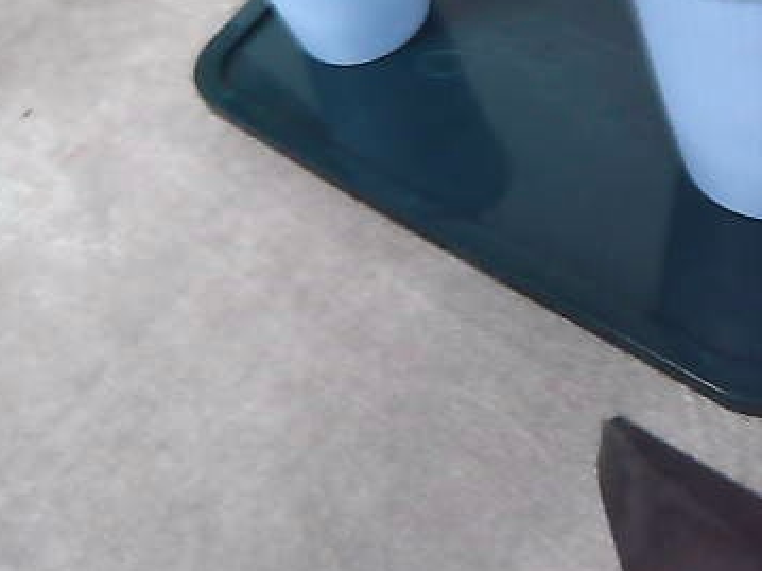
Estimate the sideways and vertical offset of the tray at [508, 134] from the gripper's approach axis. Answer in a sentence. The sideways and vertical offset from the gripper's axis to the tray at [508, 134] is 82 millimeters right and 22 millimeters down.
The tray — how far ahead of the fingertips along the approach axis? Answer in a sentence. Only counting the approach direction, the tray is forward of the fingertip plane by 223 millimeters.
